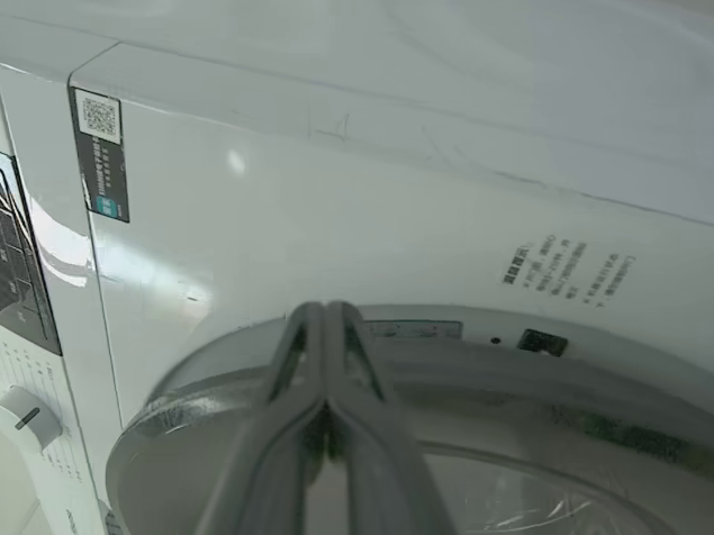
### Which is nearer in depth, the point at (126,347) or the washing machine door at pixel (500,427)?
washing machine door at pixel (500,427)

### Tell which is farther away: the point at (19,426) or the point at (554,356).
point at (19,426)

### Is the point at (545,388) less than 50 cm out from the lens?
yes

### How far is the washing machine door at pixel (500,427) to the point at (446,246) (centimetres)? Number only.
7.9

